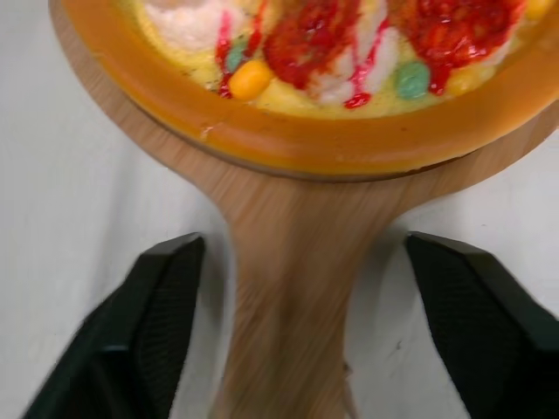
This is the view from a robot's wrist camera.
- Quick one: depth of the spot at (327,349), in cm?
- 9.2 centimetres
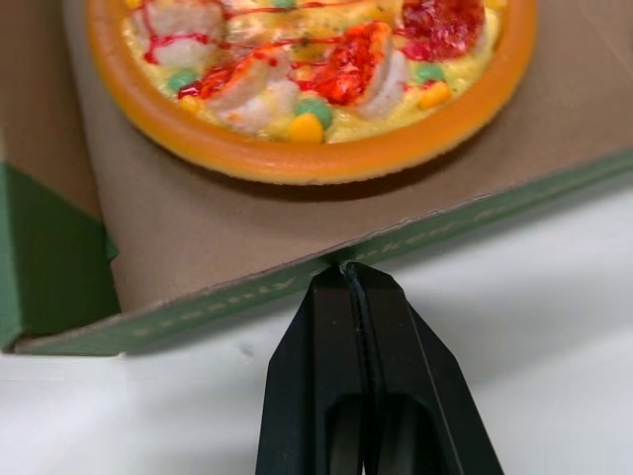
- Quick one: depth of the spot at (380,326), in cm?
- 6.7 centimetres
